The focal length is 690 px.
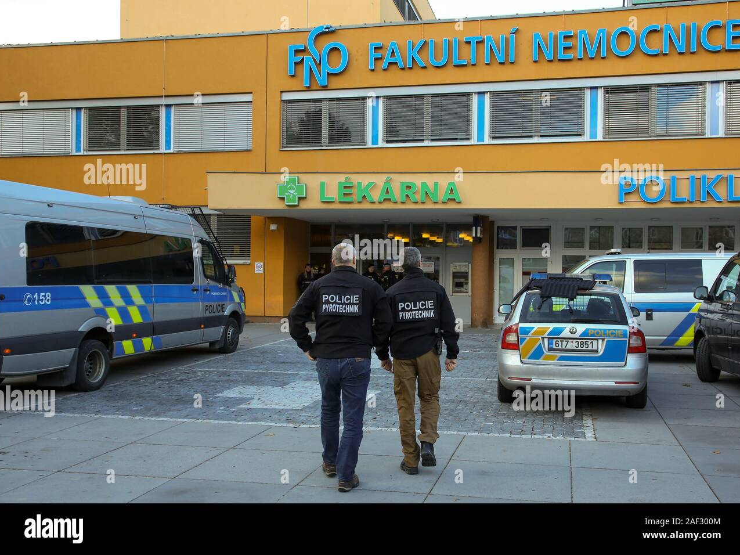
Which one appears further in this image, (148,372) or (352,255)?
(148,372)

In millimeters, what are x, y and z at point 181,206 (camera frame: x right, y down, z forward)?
(-5694, -2153, 21069)

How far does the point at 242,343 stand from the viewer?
15855mm

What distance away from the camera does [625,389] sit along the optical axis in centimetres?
783

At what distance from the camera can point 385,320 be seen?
5.47 metres

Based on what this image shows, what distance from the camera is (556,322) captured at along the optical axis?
809 cm

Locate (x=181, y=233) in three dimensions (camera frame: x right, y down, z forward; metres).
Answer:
(-3.34, -0.79, 12.37)

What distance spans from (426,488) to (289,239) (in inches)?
632

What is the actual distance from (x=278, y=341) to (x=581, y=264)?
22.9 feet

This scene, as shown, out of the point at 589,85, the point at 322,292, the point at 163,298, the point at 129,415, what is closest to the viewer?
the point at 322,292

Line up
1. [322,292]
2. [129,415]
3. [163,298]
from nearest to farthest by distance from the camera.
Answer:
1. [322,292]
2. [129,415]
3. [163,298]

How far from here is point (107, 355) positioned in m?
10.1

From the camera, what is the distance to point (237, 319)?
1439cm

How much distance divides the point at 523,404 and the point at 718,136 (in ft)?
41.2

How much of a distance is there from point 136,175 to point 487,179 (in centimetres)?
1089

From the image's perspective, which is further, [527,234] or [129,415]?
[527,234]

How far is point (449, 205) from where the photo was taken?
1773 cm

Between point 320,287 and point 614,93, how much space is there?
1548cm

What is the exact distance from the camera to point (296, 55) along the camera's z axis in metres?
20.3

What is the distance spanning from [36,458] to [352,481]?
10.0ft

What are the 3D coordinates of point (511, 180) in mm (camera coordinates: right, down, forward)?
(3535, -2426, 17331)

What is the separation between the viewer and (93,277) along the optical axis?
981cm
